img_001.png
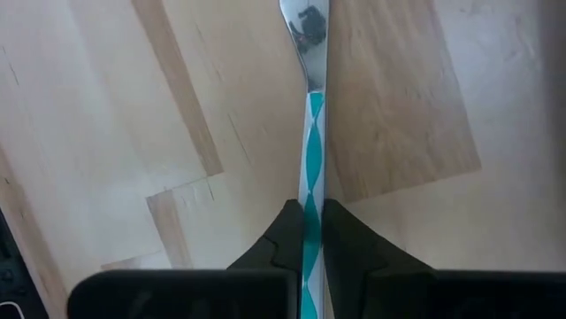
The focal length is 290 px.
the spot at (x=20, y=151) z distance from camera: 0.11 metres.
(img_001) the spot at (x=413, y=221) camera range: 0.08 metres.
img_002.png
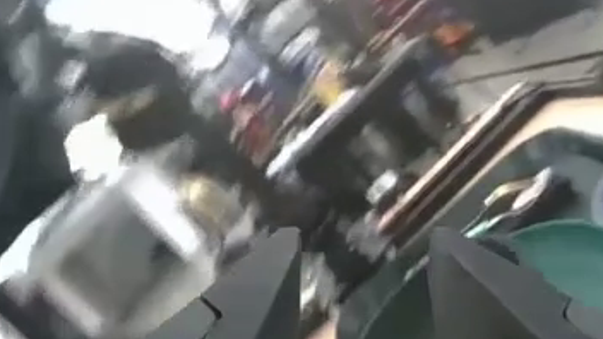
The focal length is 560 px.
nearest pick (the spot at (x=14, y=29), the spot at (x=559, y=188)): The spot at (x=14, y=29).
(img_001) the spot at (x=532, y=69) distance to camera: 0.07 metres.
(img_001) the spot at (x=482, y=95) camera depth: 0.07 metres.
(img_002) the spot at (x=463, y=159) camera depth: 0.82 metres.
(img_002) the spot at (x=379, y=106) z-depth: 1.36 metres.
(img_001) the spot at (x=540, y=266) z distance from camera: 0.08 metres.
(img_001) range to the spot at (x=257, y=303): 0.04 metres.
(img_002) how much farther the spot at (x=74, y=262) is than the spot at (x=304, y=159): 3.36 metres.
